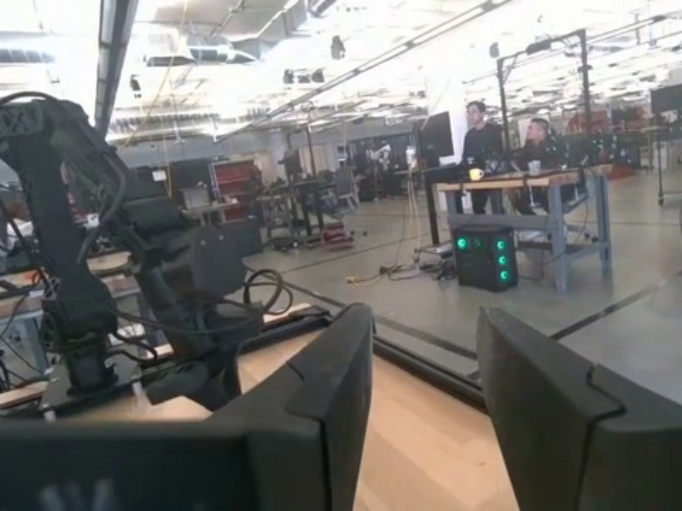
> Between point x=235, y=144 and point x=577, y=226, how far is it? Answer in feet. Roughly is fine. Format: JSON
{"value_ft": 11}
> Between point x=293, y=375 and point x=365, y=176, how far is it? Answer in feet. Roughly is fine. Format: JSON
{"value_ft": 16}
> Between point x=135, y=111 and point x=553, y=70, how far is it? Answer in feet. Roughly is fine. Format: JSON
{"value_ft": 13}
> What's the distance to point x=553, y=154 from the camera position? Answer in feet. Roughly is fine. Format: JSON
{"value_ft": 11}
